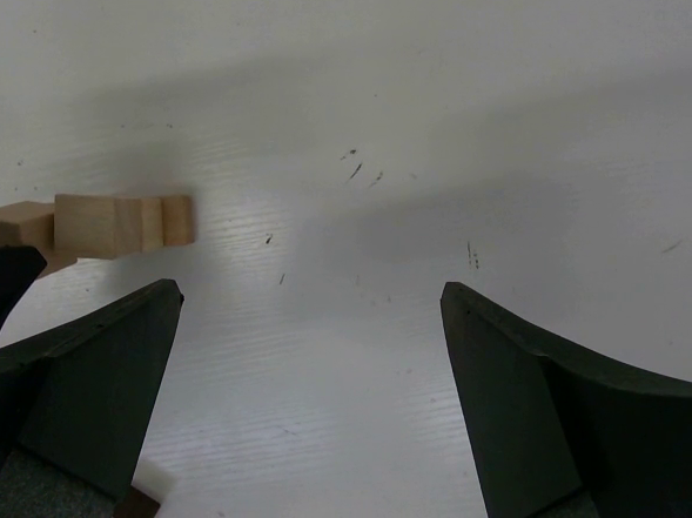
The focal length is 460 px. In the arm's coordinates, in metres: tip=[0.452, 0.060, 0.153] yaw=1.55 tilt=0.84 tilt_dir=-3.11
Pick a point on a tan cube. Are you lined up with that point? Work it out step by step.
Tan cube: at (25, 223)
Going straight down, the gripper lands at: (331, 257)
Error right in the picture ≈ -0.137 m
Error up in the picture ≈ 0.021 m
Picture right, in the arm's axes = (cos(yaw), sin(yaw)) = (cos(1.55), sin(1.55)) = (0.021, 1.000)
Picture up, in the arm's axes = (-sin(yaw), cos(yaw)) = (-1.000, 0.021)
Move = error right · picture right + error up · picture up = -0.137 · (0.021, 1.000) + 0.021 · (-1.000, 0.021) = (-0.024, -0.137) m
New position = tip + move = (0.452, 0.060) + (-0.024, -0.137) = (0.428, -0.077) m
Distance to move = √((-0.024)² + (-0.137)²) = 0.139 m
Lined up (within 0.02 m)? 0.139 ≥ 0.02, so no
